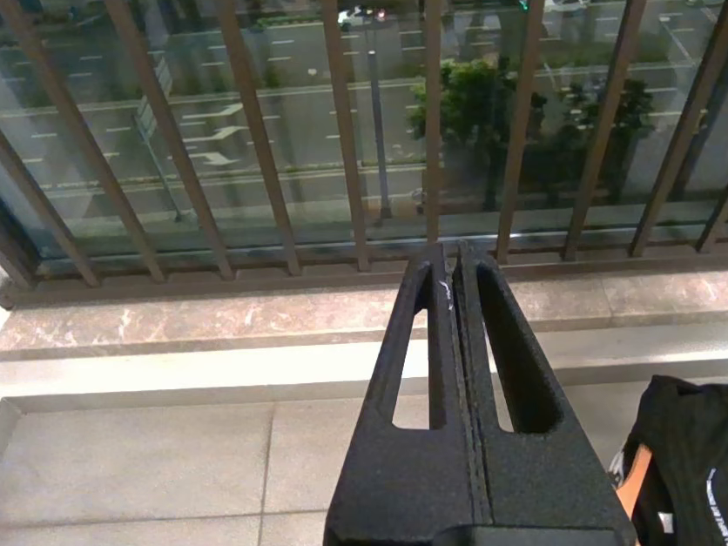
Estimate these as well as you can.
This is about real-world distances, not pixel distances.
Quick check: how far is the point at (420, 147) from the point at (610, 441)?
71.3 centimeters
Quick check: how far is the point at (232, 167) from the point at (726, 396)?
82.0 centimeters
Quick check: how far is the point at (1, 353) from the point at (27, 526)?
34.8 centimeters
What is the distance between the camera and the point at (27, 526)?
112.0 centimeters
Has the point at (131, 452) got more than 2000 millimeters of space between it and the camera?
no
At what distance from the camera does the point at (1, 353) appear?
106.3 centimeters
